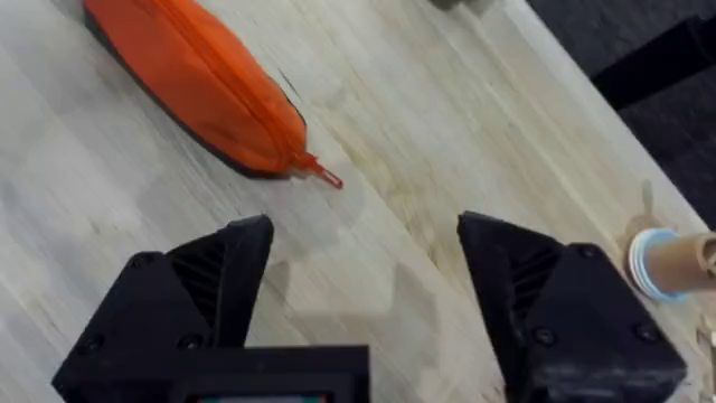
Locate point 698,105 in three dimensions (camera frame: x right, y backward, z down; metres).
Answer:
(1.471, -1.792, -0.393)

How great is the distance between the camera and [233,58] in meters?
0.30

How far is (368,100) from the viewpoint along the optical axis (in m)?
0.42

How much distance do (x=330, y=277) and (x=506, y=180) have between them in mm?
218

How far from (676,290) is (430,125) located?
1.021ft

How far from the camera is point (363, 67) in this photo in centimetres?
42.8

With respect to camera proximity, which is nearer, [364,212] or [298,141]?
[298,141]

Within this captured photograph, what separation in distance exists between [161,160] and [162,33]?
0.11 metres

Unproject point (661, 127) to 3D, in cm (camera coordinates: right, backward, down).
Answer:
(125.1, -171.3, -28.7)

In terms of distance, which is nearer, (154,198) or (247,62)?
(247,62)

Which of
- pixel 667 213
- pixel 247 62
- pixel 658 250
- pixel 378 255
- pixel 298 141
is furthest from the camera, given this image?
pixel 667 213

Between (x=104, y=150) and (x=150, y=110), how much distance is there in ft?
0.17

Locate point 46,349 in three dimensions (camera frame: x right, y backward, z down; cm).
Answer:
(-23.8, -30.7, 11.6)

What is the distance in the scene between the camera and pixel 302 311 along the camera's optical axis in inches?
14.21

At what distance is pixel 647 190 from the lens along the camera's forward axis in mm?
494

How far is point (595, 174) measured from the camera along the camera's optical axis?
0.48 metres

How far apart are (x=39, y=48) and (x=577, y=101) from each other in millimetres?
557

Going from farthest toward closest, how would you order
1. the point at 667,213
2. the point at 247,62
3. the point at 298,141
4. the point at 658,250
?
the point at 667,213, the point at 658,250, the point at 298,141, the point at 247,62

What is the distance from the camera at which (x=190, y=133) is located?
1.209 feet

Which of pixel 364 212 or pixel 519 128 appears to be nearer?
pixel 364 212

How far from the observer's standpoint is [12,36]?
13.70 inches

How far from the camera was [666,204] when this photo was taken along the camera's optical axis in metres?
0.50

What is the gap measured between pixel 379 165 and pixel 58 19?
1.034ft
